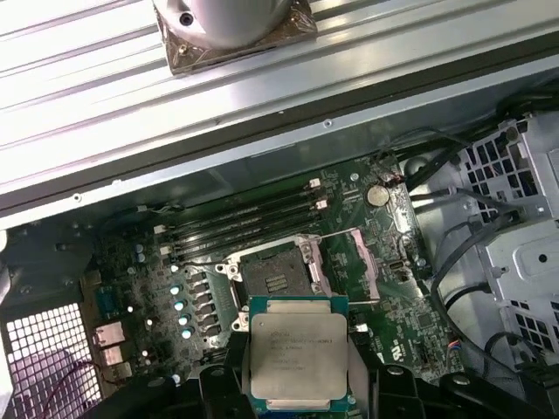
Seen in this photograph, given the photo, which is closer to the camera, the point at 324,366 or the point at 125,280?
the point at 324,366

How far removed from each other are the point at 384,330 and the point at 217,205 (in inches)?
7.61

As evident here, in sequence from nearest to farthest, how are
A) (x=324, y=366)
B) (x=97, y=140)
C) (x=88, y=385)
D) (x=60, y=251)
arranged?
(x=324, y=366)
(x=60, y=251)
(x=88, y=385)
(x=97, y=140)

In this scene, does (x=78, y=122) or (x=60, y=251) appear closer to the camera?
(x=60, y=251)

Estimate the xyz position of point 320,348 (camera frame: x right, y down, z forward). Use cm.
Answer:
(1.9, 5.9, 15.2)

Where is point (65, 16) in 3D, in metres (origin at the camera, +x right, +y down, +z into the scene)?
(-0.229, -0.213, 0.369)

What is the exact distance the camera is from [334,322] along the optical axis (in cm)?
15.4

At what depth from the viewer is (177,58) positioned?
35.5cm

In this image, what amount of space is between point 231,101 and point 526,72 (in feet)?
0.843

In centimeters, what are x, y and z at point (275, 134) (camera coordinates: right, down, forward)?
(-0.1, -4.1, 18.2)

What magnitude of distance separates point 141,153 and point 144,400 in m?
0.124

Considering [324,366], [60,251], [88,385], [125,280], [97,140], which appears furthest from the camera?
[97,140]

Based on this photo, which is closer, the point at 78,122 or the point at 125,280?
the point at 125,280

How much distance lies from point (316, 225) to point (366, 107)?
15.9 centimetres

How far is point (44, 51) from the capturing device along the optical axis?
36.7 cm

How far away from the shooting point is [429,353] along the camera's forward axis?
1.034 ft

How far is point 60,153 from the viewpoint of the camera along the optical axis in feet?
1.182

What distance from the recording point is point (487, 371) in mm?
309

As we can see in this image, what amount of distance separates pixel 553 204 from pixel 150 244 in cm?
32.9

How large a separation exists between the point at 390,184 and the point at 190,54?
9.48 inches

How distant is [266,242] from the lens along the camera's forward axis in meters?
0.325

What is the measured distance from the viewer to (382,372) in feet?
0.373

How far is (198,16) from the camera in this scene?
0.319m
